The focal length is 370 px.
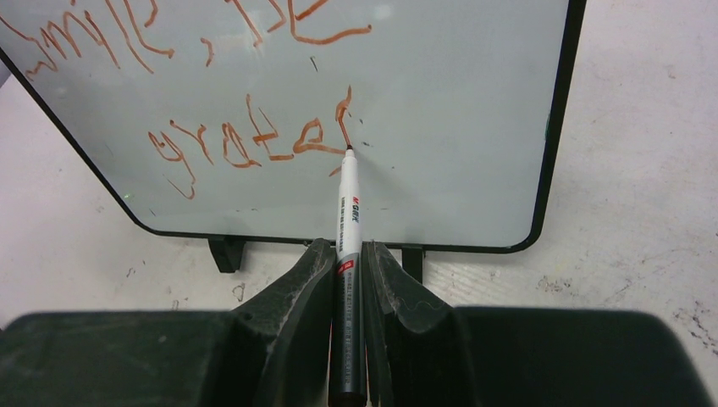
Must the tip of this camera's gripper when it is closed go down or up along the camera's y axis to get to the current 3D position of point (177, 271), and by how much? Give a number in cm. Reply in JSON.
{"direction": "down", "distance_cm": 4.0}

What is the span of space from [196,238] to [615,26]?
37.9 centimetres

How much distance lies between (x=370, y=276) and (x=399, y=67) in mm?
102

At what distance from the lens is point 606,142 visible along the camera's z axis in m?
0.252

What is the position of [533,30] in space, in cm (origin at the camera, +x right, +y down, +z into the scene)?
(6.8, -6.6, 14.0)

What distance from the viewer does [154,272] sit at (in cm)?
31.5

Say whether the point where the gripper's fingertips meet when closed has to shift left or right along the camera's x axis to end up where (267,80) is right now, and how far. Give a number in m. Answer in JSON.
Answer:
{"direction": "left", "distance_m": 0.041}

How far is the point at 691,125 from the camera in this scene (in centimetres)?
24.2

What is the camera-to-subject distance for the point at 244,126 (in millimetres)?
206

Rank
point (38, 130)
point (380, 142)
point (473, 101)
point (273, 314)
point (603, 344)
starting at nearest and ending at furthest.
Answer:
point (603, 344) < point (273, 314) < point (473, 101) < point (380, 142) < point (38, 130)

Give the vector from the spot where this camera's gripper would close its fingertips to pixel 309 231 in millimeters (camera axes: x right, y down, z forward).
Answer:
(-29, 2, 105)

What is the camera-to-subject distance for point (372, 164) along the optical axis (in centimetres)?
20.3

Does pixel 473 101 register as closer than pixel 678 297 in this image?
Yes

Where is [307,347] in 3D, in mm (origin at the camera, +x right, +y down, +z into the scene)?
(-8, 24, 61)

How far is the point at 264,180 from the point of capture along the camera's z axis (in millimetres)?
231

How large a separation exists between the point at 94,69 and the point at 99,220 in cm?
20.6

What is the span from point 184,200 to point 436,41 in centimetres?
20.6

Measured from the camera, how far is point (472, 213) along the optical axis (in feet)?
0.684

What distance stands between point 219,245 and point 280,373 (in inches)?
9.44

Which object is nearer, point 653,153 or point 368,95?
point 368,95

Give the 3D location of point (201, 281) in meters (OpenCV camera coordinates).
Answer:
(-0.127, 0.065, 0.300)

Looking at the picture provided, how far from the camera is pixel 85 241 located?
13.80 inches

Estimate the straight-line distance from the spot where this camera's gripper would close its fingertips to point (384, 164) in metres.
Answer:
0.067

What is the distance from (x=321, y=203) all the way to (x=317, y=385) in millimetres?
161

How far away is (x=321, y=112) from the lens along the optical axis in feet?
0.614

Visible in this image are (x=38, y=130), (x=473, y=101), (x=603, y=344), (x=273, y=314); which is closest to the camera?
(x=603, y=344)

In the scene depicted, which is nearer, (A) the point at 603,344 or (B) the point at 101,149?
(A) the point at 603,344
